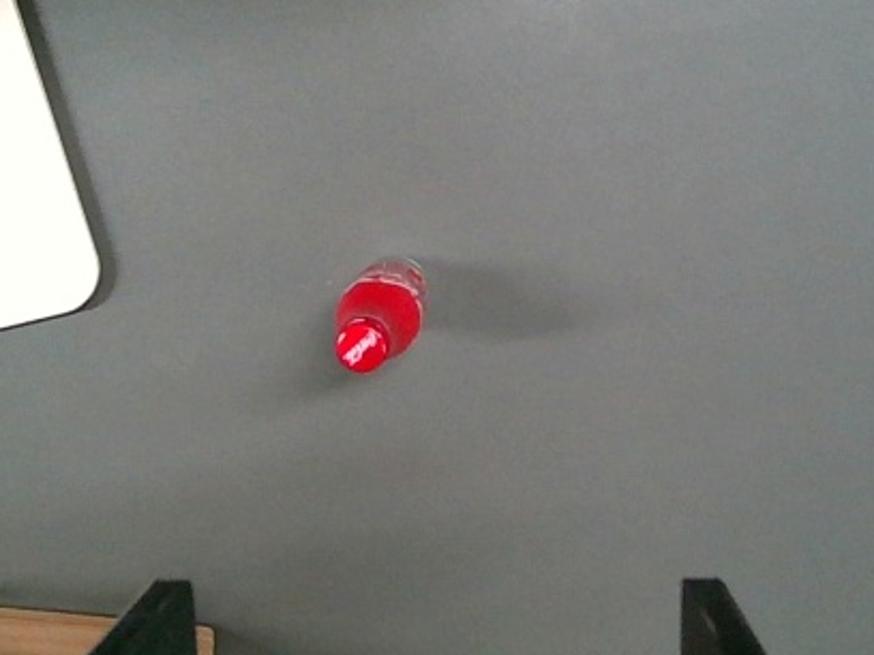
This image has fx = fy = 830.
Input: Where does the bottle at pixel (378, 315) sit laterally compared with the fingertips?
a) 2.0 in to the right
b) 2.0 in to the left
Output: b)
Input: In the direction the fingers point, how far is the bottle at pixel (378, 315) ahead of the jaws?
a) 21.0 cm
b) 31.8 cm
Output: b)
